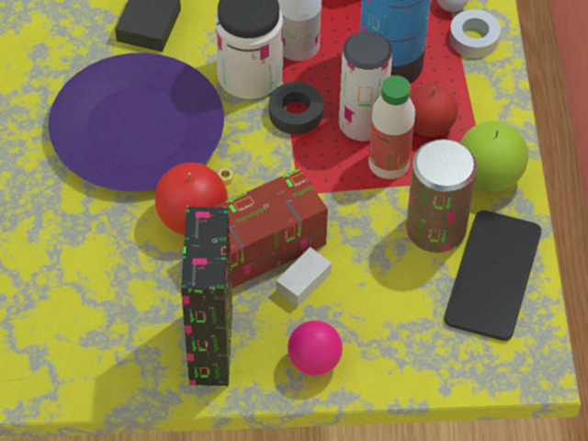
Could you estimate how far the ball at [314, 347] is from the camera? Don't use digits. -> One hundred sixty-eight centimetres
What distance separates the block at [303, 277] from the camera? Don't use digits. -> One hundred seventy-seven centimetres
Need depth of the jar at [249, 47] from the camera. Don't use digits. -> One hundred eighty-five centimetres
